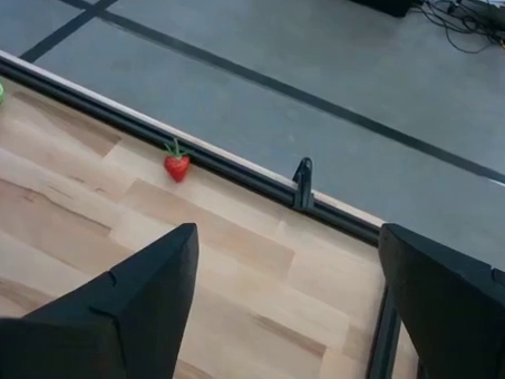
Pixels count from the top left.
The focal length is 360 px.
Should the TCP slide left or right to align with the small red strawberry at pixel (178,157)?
Left

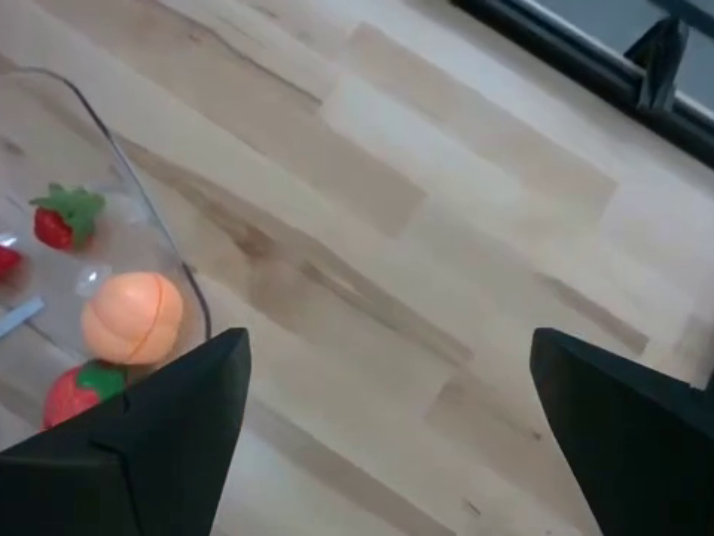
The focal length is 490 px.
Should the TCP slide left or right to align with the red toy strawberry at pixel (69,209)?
Left

